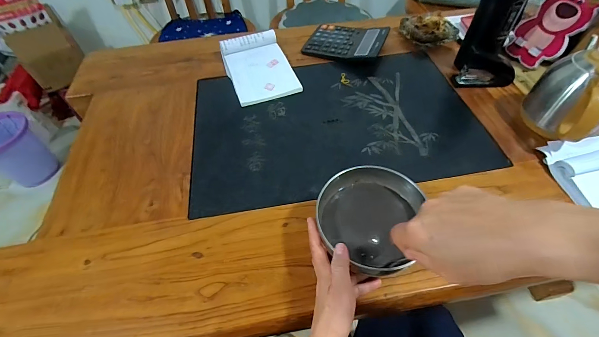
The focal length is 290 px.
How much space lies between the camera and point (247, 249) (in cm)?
46.8

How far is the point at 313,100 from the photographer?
0.69 meters

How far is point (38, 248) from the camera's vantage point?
471mm

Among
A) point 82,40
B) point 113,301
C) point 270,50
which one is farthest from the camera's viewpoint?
point 82,40

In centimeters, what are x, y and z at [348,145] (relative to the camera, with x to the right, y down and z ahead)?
(10.3, -4.7, 60.7)

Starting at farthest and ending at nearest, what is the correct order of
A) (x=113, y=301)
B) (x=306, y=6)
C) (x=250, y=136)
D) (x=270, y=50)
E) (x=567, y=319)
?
(x=306, y=6), (x=567, y=319), (x=270, y=50), (x=250, y=136), (x=113, y=301)

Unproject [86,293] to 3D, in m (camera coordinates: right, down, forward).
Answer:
(-0.314, 0.184, 0.432)

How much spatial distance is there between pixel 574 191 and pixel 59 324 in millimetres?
831

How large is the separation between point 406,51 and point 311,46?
0.26m

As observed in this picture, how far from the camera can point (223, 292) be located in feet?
1.41

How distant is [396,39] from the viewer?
2.714 feet

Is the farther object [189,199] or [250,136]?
[250,136]

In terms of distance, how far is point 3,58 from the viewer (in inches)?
66.73

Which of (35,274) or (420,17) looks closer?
(35,274)

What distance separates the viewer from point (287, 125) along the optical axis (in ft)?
2.12

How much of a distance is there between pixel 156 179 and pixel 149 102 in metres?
0.24

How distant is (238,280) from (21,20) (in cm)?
150.0

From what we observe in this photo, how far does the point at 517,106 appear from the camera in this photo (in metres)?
0.64

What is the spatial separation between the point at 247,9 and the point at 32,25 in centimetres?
93.3

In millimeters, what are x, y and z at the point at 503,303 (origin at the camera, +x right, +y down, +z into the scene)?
(722, 478, 1033)

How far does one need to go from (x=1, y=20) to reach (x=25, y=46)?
105 mm

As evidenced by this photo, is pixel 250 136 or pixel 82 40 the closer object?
pixel 250 136

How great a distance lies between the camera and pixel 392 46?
0.82 m
